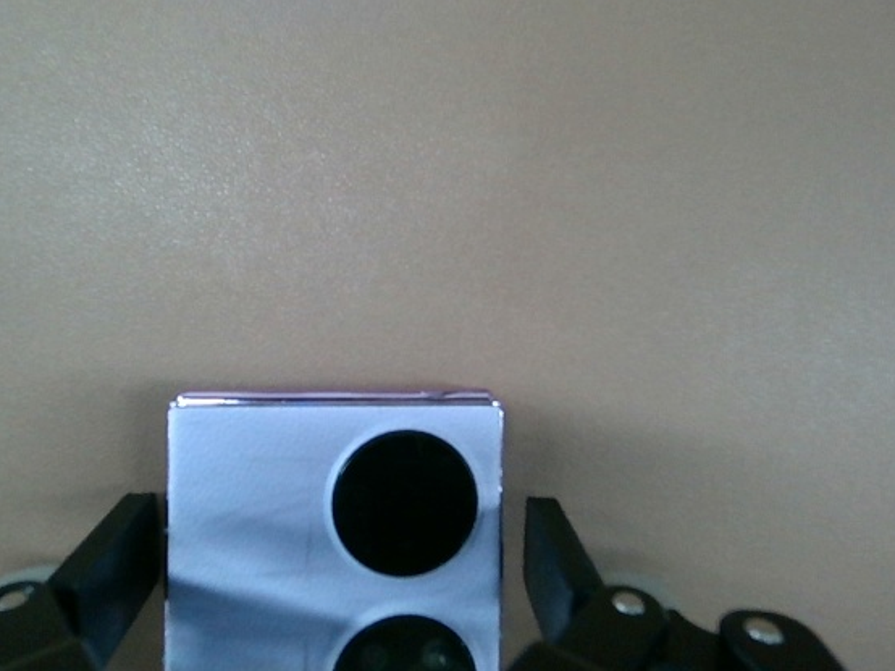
> Is the squarish lilac-white phone located at (256, 508) less than 6.5 centimetres from where the fingers end? Reply YES or NO.
YES.
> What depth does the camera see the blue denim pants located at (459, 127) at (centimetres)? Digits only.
No blue denim pants in this image.
